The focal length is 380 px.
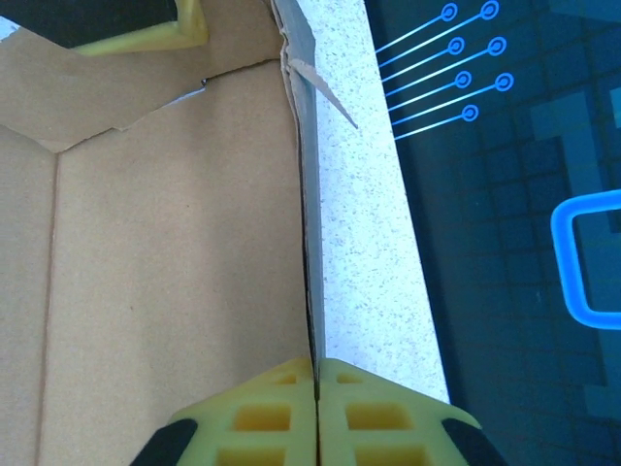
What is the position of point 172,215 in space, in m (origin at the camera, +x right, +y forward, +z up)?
(-0.062, 0.169, 0.010)

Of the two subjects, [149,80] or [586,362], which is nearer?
[149,80]

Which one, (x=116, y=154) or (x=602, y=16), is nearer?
(x=116, y=154)

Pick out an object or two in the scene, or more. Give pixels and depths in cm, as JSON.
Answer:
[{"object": "box floor", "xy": [175, 253], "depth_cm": 16.7}]

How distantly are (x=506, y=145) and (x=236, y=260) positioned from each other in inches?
13.90

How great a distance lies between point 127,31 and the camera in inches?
3.98

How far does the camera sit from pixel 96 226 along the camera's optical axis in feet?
0.610

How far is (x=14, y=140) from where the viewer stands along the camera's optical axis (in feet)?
0.629

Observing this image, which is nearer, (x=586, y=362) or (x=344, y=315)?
(x=344, y=315)

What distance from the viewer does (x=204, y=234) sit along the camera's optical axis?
162mm

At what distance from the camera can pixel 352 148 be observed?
0.399 m

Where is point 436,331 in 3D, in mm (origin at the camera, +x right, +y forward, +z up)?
(158, 483, -120)

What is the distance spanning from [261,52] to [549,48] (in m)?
0.335

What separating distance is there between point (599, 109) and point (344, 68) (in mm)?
243

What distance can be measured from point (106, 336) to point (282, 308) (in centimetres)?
9.4

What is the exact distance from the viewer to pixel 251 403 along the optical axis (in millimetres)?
71

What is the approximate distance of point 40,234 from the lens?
0.194 metres

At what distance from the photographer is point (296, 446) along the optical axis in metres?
0.057
